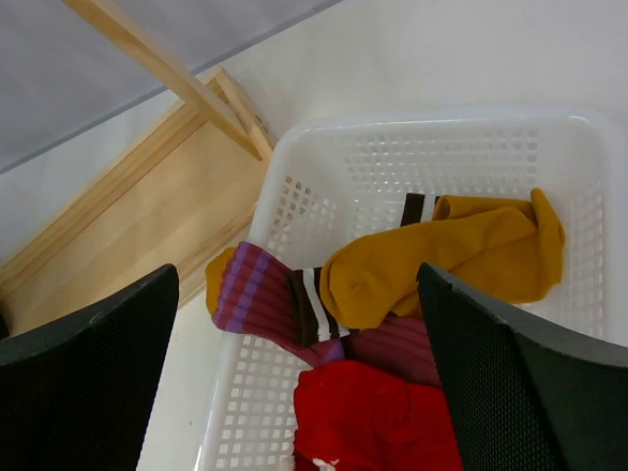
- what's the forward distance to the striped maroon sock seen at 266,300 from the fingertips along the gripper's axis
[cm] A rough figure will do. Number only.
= 9
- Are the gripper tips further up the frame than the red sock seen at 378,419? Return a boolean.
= true
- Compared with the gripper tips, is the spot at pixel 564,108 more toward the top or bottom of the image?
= top
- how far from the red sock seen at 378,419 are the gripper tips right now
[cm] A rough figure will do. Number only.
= 22
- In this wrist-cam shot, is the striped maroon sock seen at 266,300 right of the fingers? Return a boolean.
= false
